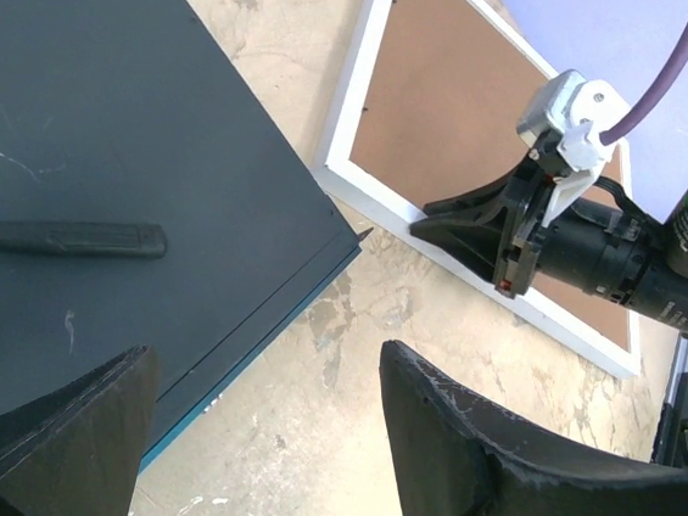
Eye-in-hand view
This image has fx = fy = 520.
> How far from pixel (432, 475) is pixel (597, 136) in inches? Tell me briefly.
Between pixel (597, 136) and pixel (432, 475), the distance is 9.4 in.
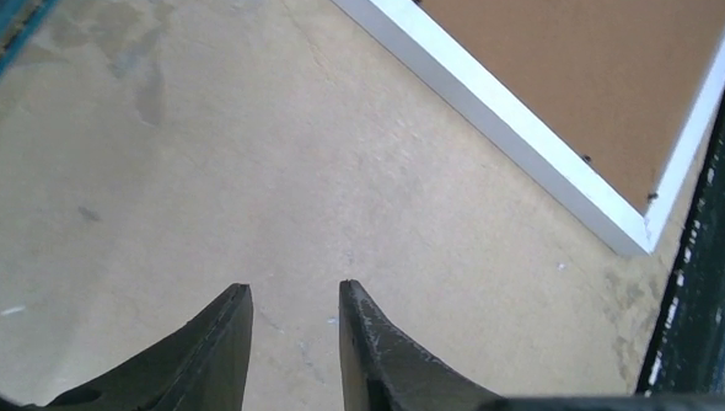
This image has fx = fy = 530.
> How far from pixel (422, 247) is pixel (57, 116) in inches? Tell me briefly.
Between pixel (57, 116) and pixel (422, 247), the distance is 8.2 in.
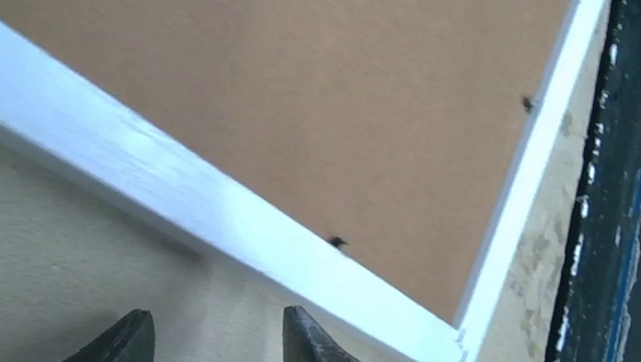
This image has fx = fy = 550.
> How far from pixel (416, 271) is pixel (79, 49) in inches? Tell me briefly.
Between pixel (79, 49) and pixel (416, 271), the distance is 6.1 in.
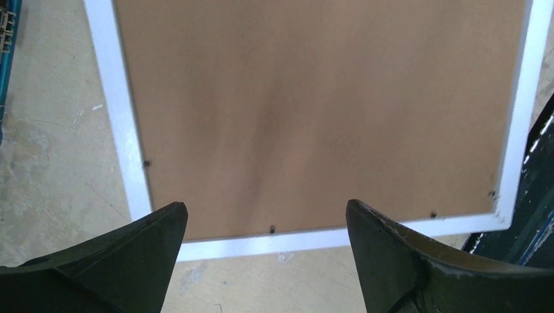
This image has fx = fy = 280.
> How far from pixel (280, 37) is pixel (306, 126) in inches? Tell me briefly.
Between pixel (306, 126) and pixel (280, 37), the distance is 3.0 in.
